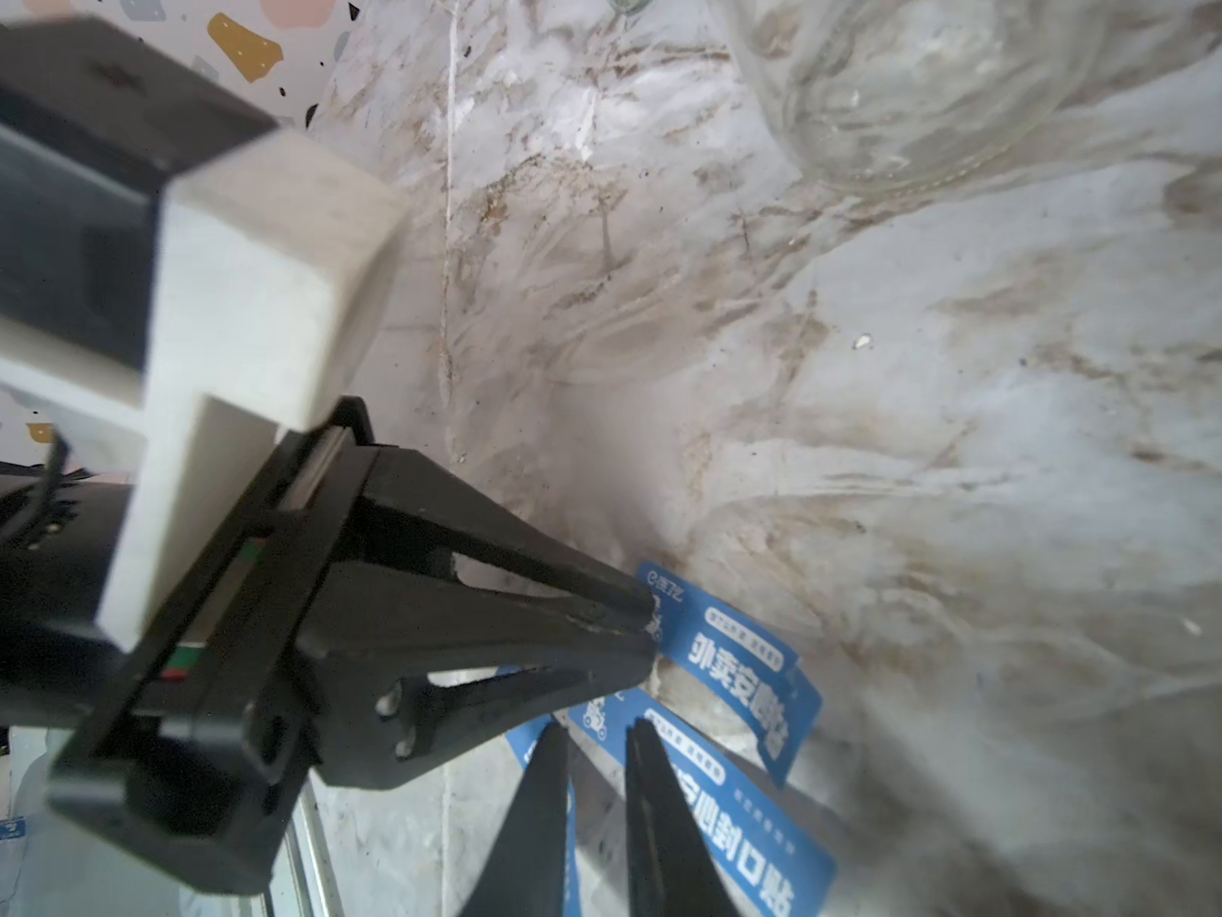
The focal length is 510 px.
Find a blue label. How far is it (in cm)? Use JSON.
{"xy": [722, 647], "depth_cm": 13.3}
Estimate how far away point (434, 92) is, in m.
0.307
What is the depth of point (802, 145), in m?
0.148
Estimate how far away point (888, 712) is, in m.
0.109
